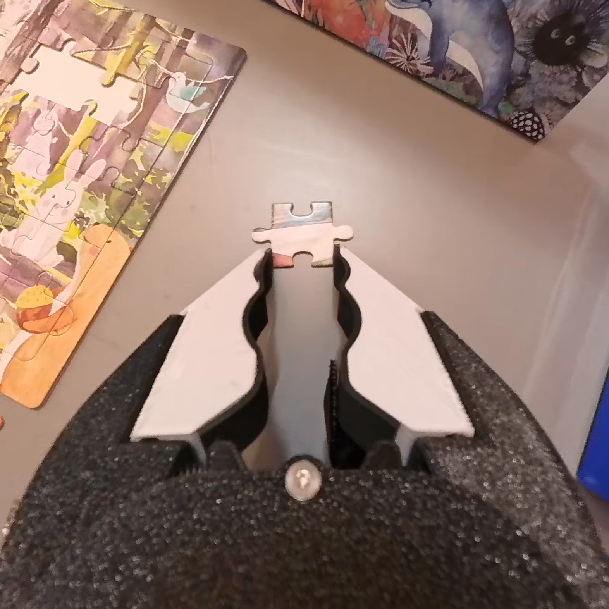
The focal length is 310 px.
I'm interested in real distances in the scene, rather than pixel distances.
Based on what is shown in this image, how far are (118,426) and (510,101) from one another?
0.682 ft

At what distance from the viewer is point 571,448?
0.456 ft

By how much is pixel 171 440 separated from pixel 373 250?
0.12 m

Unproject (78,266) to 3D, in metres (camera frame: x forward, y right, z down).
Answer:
(0.157, -0.113, -0.020)

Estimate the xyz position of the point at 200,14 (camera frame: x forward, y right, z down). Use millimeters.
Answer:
(176, -63, -177)

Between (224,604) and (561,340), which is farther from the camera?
(561,340)

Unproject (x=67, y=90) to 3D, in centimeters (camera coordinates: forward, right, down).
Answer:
(17.1, -13.6, -12.4)

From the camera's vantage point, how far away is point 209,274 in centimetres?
15.5

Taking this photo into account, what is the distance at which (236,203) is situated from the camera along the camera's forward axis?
160mm

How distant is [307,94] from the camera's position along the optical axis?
0.17 m

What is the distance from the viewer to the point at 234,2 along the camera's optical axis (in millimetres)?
177

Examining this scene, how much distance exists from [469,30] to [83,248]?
0.706ft

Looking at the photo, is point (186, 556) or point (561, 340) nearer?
point (186, 556)

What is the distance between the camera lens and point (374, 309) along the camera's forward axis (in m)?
0.10

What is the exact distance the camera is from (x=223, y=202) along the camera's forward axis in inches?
6.30

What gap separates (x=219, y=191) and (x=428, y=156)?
11.3 centimetres

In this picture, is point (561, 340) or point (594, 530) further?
point (561, 340)

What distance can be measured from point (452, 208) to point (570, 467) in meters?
0.12

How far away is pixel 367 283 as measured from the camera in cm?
10.6

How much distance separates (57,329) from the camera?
0.15 meters
